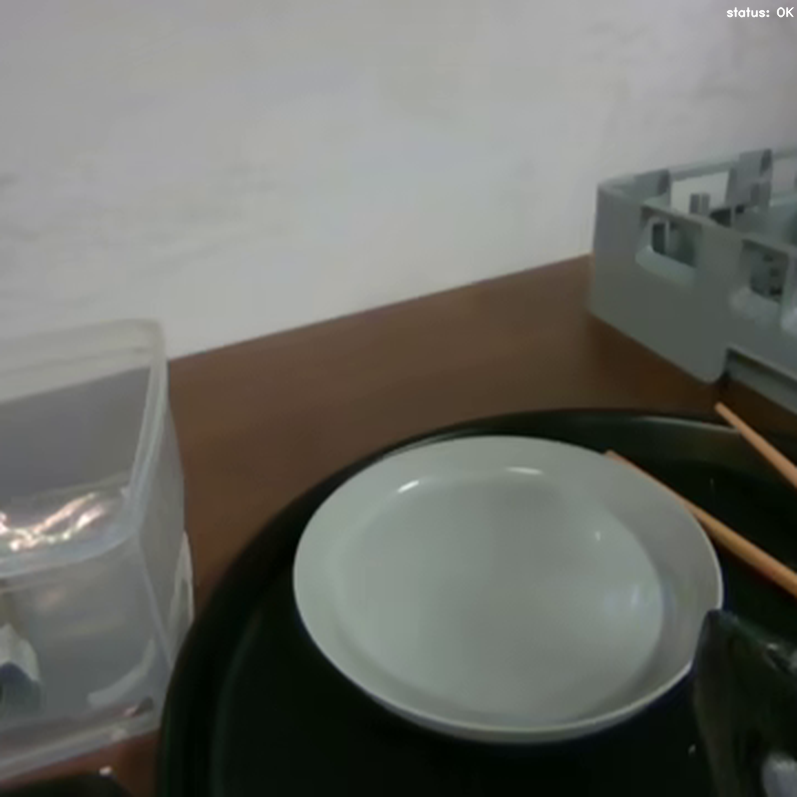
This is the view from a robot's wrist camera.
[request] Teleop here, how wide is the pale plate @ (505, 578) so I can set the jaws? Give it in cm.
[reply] The physical width of the pale plate @ (505, 578) comes out to 18.3 cm.
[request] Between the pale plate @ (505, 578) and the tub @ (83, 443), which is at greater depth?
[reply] In terms of distance to the camera, between the pale plate @ (505, 578) and the tub @ (83, 443) the larger belongs to the tub.
